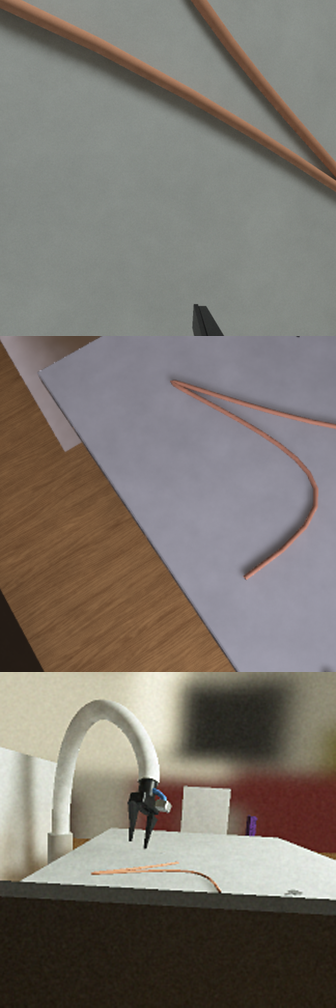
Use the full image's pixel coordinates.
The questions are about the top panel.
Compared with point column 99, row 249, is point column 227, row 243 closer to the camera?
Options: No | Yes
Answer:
No
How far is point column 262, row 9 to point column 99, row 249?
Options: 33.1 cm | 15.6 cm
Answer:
15.6 cm
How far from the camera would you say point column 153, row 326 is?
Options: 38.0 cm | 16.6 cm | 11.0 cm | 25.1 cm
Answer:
16.6 cm
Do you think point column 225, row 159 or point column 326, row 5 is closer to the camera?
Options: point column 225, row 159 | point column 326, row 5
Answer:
point column 225, row 159
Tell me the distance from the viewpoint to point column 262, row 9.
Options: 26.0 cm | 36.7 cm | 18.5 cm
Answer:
18.5 cm
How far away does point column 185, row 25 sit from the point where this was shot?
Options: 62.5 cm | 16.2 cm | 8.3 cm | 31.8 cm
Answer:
16.2 cm
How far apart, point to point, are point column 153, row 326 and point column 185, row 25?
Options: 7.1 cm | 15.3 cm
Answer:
15.3 cm
